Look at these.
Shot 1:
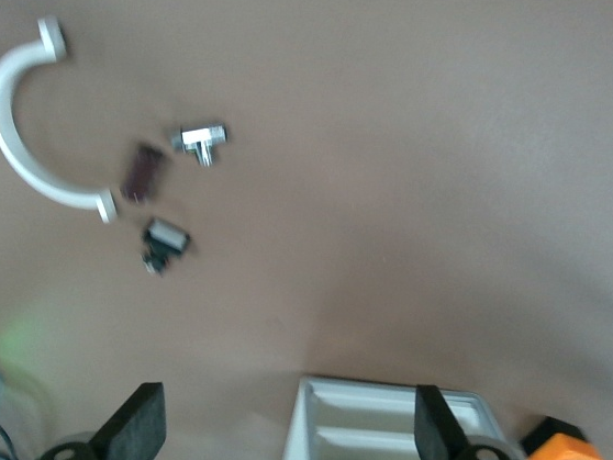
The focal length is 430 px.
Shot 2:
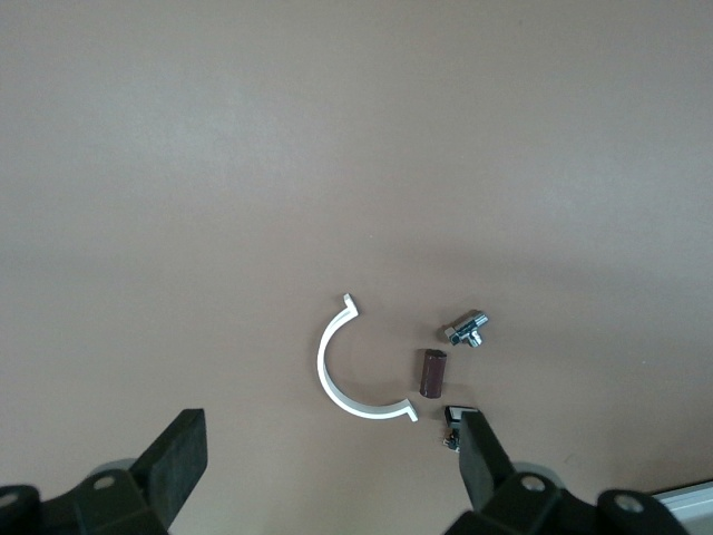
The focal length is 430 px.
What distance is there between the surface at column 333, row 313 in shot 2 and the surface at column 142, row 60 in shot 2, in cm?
39.6
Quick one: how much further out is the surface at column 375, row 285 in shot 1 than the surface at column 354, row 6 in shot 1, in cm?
14.4
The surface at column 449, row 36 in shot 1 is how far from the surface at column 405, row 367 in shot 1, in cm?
44.4
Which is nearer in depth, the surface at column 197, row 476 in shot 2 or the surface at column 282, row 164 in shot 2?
surface at column 197, row 476 in shot 2
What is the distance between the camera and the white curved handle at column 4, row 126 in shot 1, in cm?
45.4
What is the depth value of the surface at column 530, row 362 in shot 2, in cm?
60.7
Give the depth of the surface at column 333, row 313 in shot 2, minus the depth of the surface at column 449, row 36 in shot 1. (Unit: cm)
16.1
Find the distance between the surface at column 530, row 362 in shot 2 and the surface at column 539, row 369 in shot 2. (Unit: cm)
1.7
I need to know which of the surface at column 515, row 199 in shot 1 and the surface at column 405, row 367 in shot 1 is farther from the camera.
surface at column 405, row 367 in shot 1
